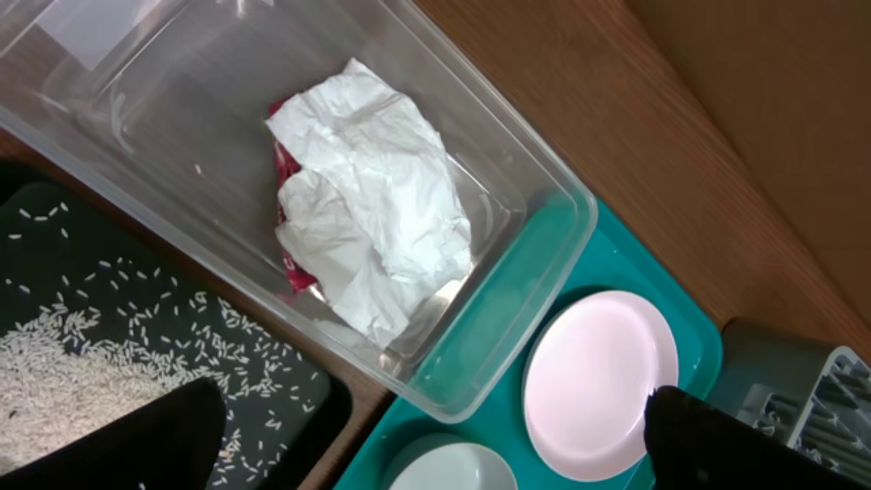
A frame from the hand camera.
how much do we shift the wrist sideways to center the fingers on the pale pink plate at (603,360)
Tell me briefly.

Just about 0.167 m right.

Camera distance of the pale pink plate? Answer in a sentence.

Its depth is about 0.445 m.

